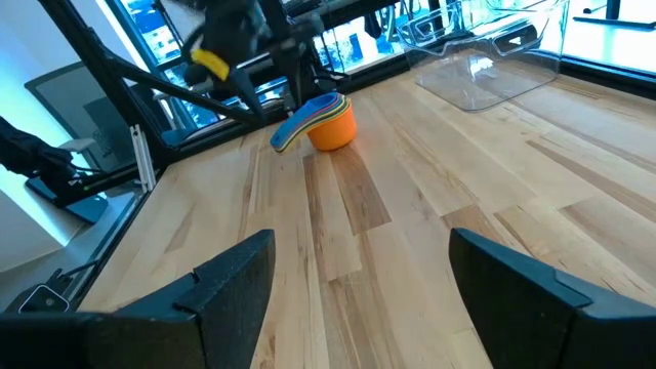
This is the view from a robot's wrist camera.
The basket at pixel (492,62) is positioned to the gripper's right.
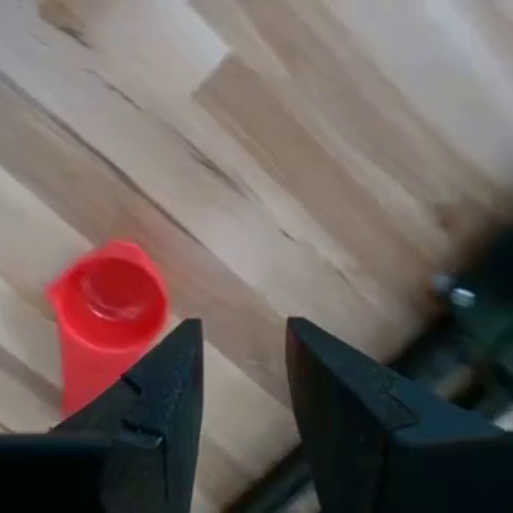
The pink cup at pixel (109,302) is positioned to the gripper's left.
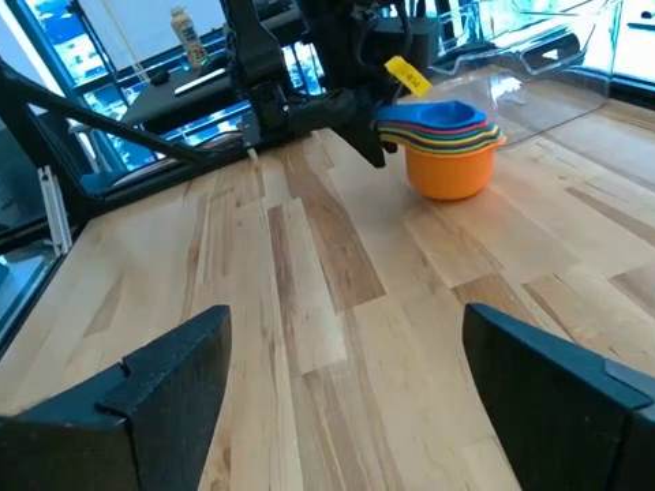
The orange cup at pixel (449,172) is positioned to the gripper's right.
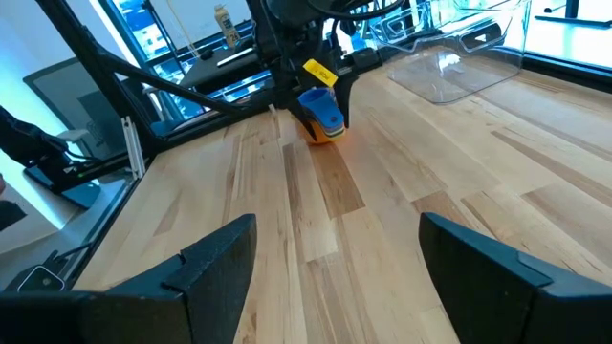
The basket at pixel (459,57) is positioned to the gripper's right.
